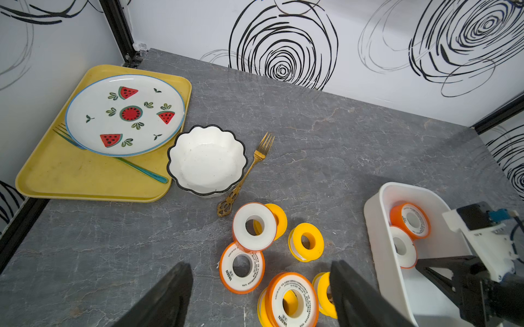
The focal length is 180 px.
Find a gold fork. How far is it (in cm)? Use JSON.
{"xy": [224, 206], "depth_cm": 33.9}
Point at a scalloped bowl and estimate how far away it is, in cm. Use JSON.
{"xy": [208, 159], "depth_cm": 36.9}
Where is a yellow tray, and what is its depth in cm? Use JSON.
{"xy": [64, 172], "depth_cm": 31.0}
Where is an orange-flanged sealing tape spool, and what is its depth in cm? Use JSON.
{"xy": [408, 217], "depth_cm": 38.5}
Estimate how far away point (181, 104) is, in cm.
40.7
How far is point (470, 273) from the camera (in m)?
0.254
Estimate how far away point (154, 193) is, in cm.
32.3
